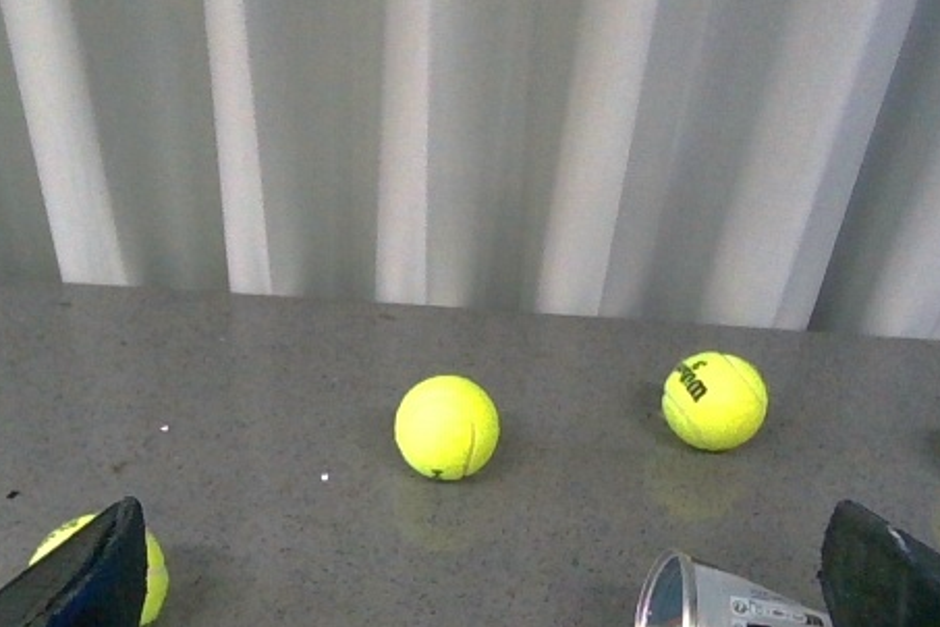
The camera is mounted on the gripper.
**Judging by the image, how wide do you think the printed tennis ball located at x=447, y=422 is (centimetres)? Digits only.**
6.7

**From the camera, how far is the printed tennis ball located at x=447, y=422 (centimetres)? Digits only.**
51.8

